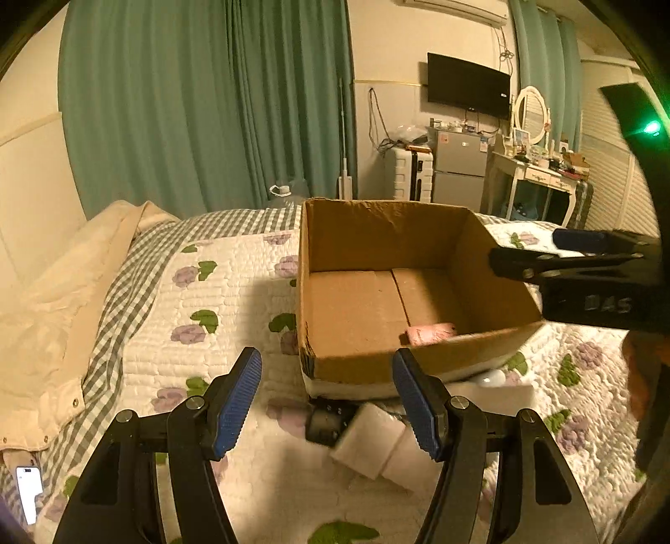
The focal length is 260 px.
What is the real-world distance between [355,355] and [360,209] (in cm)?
18.9

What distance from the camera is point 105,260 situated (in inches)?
15.83

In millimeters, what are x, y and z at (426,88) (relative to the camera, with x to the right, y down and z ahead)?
(769, -1522, 1429)

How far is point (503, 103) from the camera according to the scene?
1.288 meters

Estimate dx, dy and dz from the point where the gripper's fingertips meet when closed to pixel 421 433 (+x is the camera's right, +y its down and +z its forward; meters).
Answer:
(0.032, 0.014, -0.059)

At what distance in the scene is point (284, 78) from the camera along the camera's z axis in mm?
1538

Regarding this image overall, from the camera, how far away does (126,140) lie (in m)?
0.725

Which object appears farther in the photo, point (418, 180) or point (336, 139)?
point (336, 139)

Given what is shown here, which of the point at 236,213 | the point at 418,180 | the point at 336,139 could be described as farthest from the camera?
the point at 336,139

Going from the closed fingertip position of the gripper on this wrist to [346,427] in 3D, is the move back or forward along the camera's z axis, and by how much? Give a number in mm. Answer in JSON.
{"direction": "forward", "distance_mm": 57}

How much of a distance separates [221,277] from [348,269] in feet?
0.594

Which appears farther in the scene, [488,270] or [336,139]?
[336,139]

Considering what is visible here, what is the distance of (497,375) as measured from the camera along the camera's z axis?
0.208 m

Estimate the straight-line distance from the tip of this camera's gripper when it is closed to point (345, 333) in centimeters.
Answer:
16.1

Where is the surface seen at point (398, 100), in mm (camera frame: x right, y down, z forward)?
(559, -1423, 1540)

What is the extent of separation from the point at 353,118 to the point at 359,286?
1896mm

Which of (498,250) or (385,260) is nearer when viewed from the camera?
(498,250)

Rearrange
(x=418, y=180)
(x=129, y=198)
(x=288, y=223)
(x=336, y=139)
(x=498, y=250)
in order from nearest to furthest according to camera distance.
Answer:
(x=498, y=250), (x=288, y=223), (x=129, y=198), (x=418, y=180), (x=336, y=139)

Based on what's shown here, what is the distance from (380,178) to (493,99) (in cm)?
124.5

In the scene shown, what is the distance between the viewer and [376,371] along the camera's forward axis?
169 millimetres

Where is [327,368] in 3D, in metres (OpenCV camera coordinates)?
(0.001, 0.052, 0.159)

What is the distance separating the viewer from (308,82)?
1.553 metres

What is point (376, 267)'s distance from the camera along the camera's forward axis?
0.354 m

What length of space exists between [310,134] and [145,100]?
1.346m

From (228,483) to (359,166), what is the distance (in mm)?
2149

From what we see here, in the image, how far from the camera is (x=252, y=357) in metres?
0.105

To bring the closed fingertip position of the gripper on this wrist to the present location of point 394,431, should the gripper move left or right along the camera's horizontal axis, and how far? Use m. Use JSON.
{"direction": "right", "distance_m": 0.054}
